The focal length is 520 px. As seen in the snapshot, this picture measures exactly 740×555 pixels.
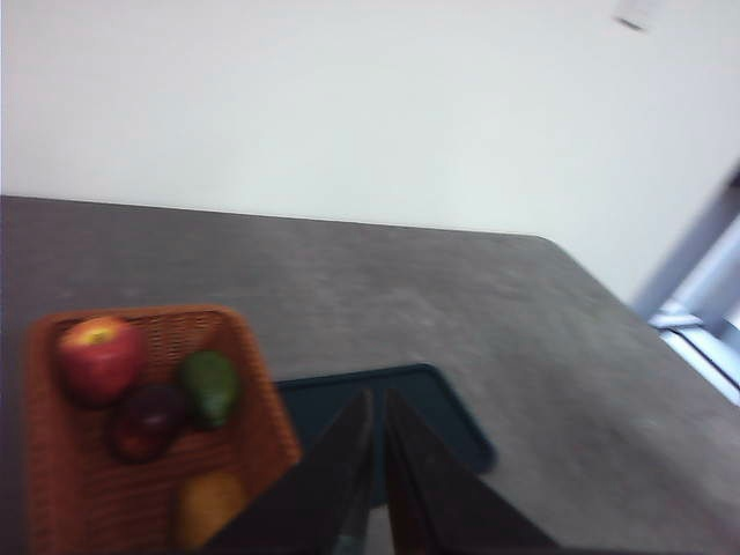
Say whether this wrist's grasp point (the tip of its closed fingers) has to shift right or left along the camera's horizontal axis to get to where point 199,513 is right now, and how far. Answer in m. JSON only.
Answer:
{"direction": "left", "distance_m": 0.133}

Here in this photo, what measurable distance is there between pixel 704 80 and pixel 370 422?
4.295ft

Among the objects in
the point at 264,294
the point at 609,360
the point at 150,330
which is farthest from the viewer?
the point at 609,360

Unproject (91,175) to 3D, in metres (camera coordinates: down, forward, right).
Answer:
(-0.138, 0.709, -0.385)

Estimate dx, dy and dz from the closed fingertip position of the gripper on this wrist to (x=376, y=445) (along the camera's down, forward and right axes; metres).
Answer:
(0.152, 0.445, -0.004)

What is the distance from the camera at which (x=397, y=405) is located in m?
0.111

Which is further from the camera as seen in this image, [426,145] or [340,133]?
[426,145]

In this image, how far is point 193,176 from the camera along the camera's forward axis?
775 millimetres

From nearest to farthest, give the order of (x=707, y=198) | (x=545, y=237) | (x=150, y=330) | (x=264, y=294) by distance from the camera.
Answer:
(x=150, y=330), (x=264, y=294), (x=545, y=237), (x=707, y=198)

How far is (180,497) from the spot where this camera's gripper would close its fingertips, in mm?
342

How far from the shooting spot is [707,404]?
0.913 meters

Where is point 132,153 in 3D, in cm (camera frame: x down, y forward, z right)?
(-16.8, 71.2, -33.2)

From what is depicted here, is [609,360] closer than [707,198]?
Yes

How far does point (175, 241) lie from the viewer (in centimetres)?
73.6

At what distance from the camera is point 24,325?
1.744ft

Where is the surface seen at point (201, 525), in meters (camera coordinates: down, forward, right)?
(0.181, 0.386, -0.129)

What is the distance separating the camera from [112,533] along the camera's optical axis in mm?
400

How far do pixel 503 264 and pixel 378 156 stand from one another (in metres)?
0.359

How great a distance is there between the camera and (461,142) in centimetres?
95.0

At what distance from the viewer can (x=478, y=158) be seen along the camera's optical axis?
3.263 ft

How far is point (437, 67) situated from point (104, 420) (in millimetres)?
671

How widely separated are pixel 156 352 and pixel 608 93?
36.97 inches

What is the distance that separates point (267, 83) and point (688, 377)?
0.884 meters

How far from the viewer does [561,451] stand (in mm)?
678

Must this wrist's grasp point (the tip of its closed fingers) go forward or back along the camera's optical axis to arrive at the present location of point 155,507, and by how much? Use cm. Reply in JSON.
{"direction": "forward", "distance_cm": 30.5}

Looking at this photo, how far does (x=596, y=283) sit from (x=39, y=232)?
1033 mm

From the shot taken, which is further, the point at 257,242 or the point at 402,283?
the point at 402,283
